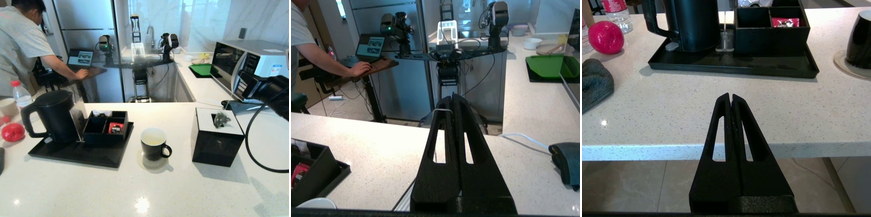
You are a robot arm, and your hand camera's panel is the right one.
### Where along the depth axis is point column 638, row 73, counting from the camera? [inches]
16.9 inches.

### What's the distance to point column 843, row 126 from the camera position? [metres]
0.320 metres.

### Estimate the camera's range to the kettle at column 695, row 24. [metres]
0.441 metres.

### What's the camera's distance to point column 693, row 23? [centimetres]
43.9 centimetres.

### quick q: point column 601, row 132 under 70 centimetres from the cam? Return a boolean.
True

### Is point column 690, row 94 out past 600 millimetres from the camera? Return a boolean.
False

